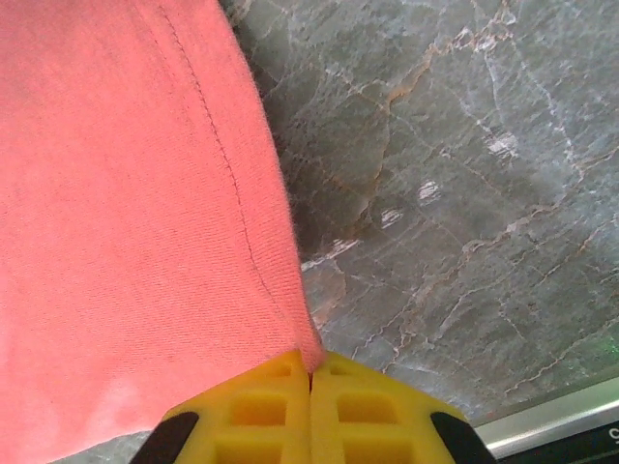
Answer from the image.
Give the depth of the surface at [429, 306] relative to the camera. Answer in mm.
130 mm
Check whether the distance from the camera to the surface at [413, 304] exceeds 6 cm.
yes
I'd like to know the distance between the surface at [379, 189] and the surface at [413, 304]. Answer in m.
0.044 m
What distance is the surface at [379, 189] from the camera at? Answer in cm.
11.3 cm
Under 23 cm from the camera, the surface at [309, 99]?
yes
